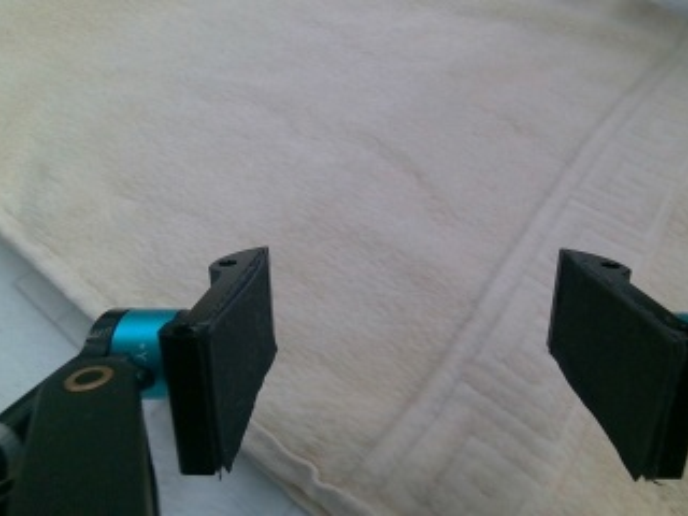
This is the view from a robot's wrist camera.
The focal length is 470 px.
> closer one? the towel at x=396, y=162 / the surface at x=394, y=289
the surface at x=394, y=289
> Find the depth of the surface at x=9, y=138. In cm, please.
20 cm
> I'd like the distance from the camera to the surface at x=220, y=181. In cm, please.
19 cm
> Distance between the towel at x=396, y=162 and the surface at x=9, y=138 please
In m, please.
0.16 m
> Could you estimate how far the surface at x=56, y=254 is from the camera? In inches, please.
7 in
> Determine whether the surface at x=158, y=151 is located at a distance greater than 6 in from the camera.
yep
